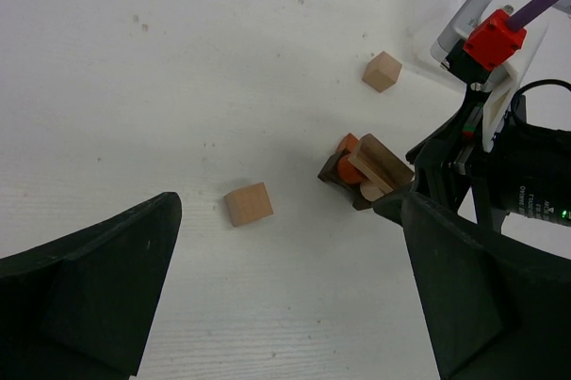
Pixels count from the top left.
(1) Question for the scene: gripper goes 5 inches ahead in its facing direction — is the tan cube at column 382, row 71 still beyond it? Reply YES or NO.
Solution: YES.
(2) Does reaching the tan cube at column 382, row 71 mean moving the hand left or right?
Solution: Right.
